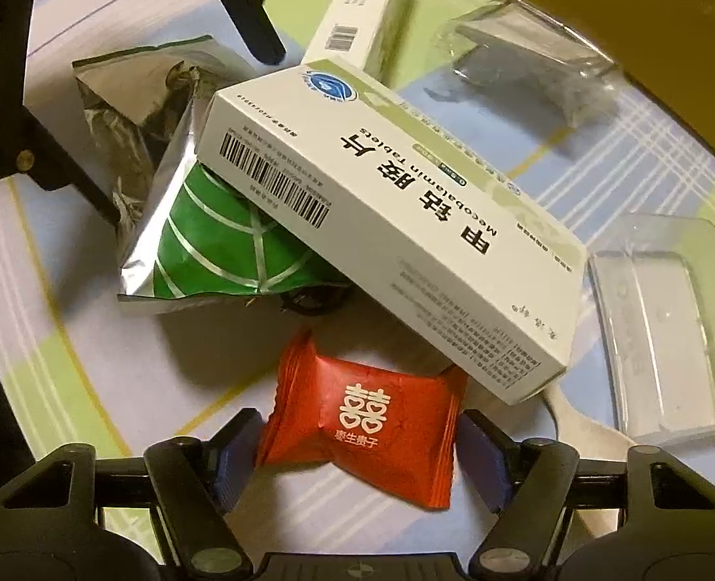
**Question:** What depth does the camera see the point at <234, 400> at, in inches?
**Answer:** 7.0 inches

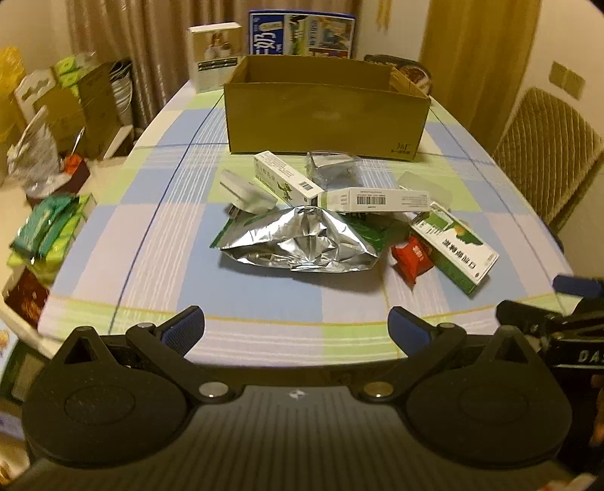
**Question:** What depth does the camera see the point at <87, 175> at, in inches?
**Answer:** 32.2 inches

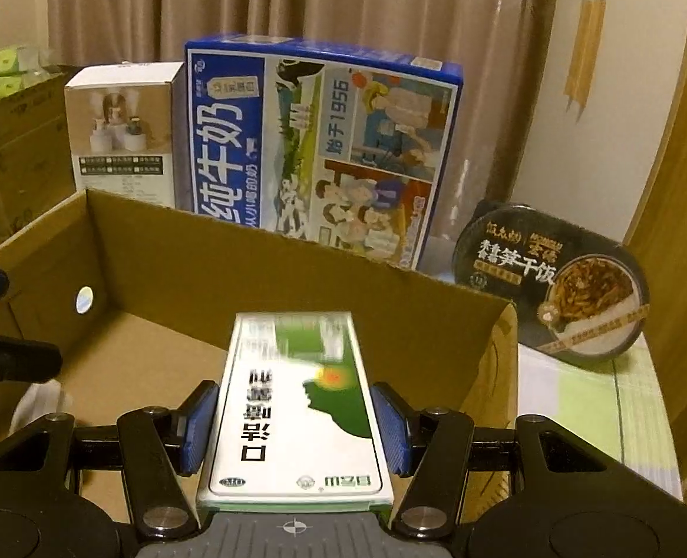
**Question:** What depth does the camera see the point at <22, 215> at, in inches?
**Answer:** 38.0 inches

